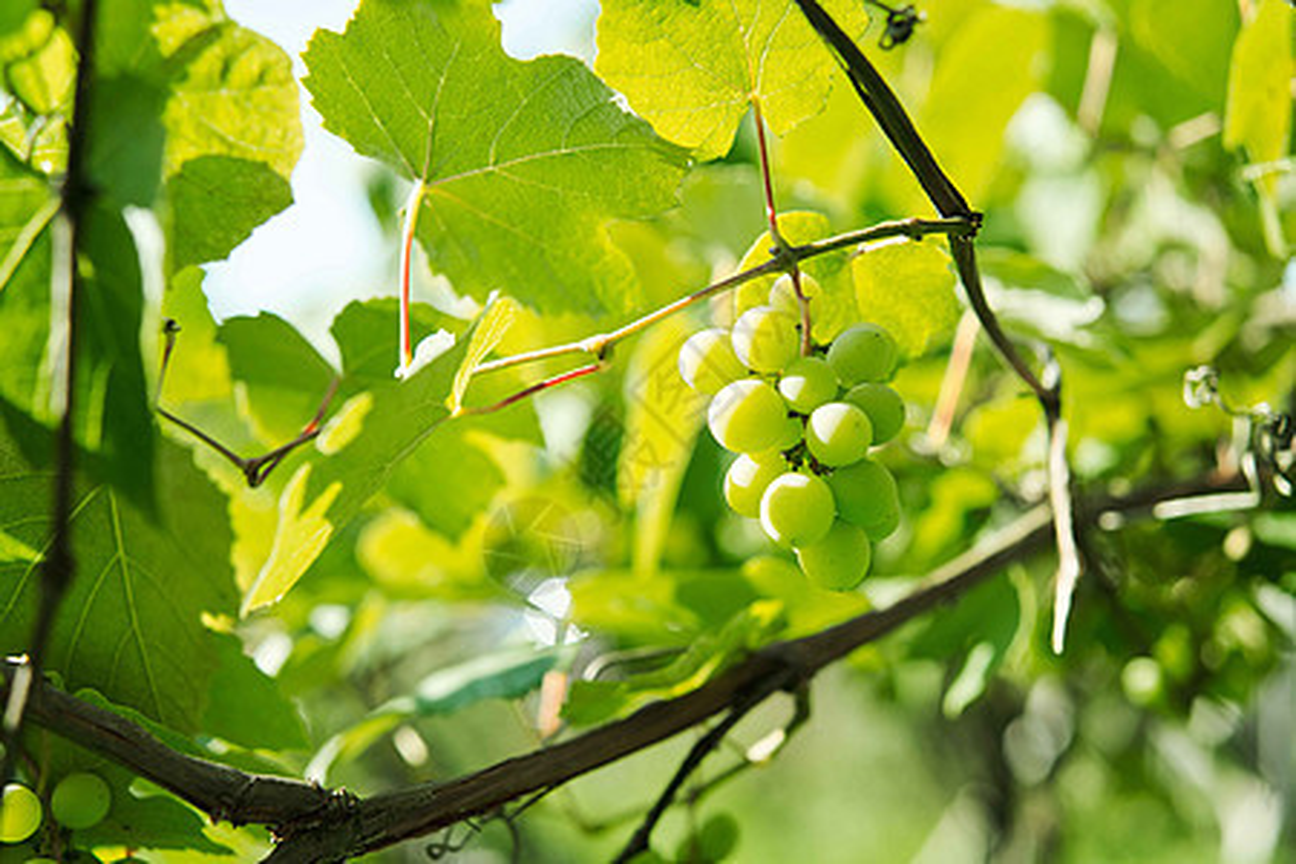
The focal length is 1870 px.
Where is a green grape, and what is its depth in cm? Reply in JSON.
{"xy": [868, 496], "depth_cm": 48.8}
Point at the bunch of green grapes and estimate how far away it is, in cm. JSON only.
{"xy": [804, 430], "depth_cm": 49.8}
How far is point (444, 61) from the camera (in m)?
0.532
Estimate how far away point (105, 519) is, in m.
0.537
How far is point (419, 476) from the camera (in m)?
0.655
